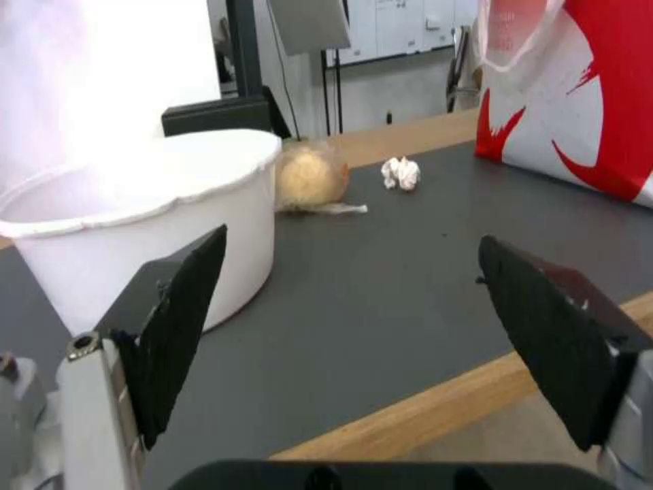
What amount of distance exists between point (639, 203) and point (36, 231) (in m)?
0.521

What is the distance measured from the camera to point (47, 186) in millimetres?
291

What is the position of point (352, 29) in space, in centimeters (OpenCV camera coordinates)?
(21.0, -130.1, 262.8)

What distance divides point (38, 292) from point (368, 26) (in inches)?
109.70

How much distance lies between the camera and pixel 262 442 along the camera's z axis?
0.172 metres

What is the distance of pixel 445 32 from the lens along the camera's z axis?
287.7cm

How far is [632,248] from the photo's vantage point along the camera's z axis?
0.296m

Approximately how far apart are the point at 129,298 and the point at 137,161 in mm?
324

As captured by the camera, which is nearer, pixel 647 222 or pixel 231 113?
pixel 647 222

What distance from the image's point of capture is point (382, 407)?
0.596 feet

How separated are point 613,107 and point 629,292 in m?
0.170

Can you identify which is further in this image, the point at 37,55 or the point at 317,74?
the point at 317,74

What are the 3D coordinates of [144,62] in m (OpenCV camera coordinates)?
(-0.387, -0.295, 0.698)

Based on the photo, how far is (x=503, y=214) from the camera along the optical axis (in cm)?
37.3

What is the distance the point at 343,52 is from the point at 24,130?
2.349 metres

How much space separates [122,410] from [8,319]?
1.030ft

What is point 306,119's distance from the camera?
2918 millimetres

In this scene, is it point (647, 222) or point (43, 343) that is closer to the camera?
point (43, 343)

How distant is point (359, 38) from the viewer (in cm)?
266.0

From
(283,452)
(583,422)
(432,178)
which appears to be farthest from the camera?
(432,178)

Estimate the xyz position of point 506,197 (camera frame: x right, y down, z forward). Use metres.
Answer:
(0.225, -0.046, 0.409)

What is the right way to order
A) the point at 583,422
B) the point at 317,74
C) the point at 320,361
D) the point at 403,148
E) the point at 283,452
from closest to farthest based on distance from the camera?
the point at 583,422 < the point at 283,452 < the point at 320,361 < the point at 403,148 < the point at 317,74

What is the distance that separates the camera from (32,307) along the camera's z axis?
0.292 metres
